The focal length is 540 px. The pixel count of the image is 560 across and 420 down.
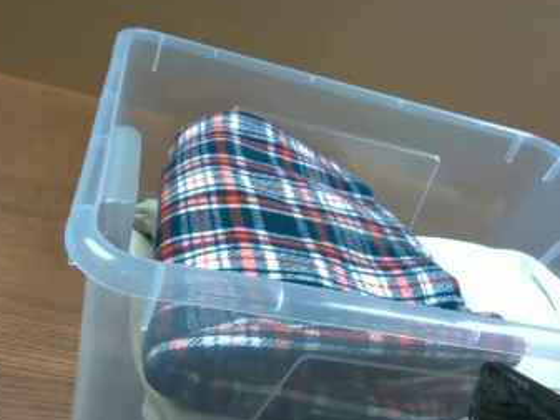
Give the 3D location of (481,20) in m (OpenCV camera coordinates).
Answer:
(0.212, -0.202, 0.597)

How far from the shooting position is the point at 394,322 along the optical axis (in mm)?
192

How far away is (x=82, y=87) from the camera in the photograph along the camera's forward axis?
0.573 meters

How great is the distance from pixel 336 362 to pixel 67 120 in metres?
0.410

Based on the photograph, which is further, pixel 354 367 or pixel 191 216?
pixel 191 216

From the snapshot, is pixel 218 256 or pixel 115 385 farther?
pixel 218 256

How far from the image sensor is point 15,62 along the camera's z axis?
1.794 ft

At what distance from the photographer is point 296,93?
1.395 ft

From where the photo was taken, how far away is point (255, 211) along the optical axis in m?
0.297

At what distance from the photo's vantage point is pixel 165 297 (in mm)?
166

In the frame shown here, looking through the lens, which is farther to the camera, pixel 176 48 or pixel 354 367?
pixel 176 48

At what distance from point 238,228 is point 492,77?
1.550 feet

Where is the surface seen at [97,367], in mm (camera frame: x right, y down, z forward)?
(-70, 60, 200)

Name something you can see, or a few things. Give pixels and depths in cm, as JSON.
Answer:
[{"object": "container", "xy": [100, 231], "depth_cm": 16.7}, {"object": "plaid cloth", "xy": [289, 224], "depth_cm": 29.7}]

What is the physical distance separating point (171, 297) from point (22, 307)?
0.187 meters

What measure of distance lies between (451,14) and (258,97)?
0.935 ft

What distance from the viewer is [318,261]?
27.6 centimetres

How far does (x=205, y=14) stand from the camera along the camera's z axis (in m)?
0.549
